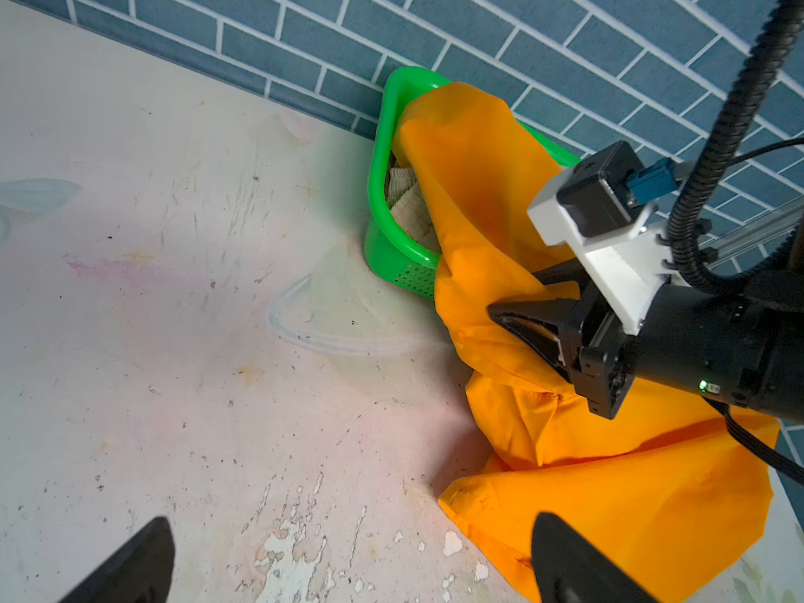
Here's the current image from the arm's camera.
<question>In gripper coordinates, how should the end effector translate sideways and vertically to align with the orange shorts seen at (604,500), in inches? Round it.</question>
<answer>Go 8 inches right and 6 inches down.</answer>
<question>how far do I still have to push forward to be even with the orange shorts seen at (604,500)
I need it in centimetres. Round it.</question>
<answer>13 centimetres from the fingertips.</answer>
